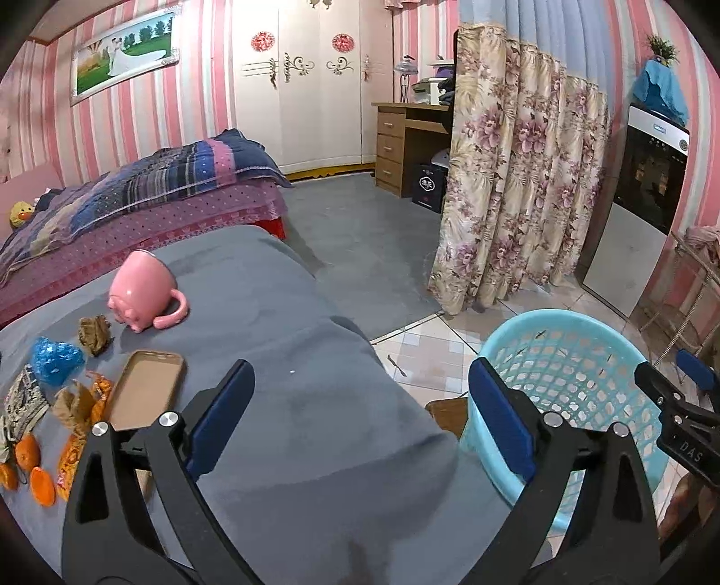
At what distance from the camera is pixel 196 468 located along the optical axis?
0.057 meters

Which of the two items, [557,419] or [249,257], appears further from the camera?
[249,257]

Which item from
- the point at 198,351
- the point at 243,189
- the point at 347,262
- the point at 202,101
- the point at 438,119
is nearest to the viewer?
the point at 198,351

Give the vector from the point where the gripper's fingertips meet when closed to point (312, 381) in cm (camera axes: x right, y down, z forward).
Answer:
(-3.7, 4.2, 8.3)

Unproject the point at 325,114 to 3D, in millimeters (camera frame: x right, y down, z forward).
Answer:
(-316, -1602, 2227)

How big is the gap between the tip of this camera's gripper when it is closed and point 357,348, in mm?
120

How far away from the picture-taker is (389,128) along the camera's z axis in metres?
1.886

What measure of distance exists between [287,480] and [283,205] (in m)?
1.119

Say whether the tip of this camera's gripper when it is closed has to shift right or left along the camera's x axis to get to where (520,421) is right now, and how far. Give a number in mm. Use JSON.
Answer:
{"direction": "right", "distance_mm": 49}

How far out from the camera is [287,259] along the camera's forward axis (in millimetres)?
367

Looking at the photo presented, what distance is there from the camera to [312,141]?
7.626 feet

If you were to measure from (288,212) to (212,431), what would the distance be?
188.6cm

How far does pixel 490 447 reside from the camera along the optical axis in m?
0.152

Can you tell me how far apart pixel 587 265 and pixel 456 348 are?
1036mm

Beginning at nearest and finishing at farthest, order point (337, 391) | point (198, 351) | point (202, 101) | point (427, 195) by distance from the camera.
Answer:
point (337, 391) < point (198, 351) < point (427, 195) < point (202, 101)

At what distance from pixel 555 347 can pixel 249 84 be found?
8.536 feet

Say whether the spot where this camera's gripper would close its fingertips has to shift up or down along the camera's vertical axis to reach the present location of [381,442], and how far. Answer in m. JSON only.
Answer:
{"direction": "down", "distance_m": 0.075}

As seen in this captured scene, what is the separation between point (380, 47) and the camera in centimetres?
201.2

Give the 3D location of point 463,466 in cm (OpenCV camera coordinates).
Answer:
(7.2, 12.6, 15.4)

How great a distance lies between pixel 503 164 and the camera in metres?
0.649

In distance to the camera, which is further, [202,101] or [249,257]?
[202,101]

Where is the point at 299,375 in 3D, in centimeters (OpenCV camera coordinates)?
(-4.9, 7.3, 21.7)

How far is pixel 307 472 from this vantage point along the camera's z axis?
0.153m

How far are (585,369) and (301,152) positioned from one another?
2.622m

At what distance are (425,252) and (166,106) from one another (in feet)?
9.421

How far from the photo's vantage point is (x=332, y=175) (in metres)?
2.582

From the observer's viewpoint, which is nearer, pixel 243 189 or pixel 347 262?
pixel 243 189
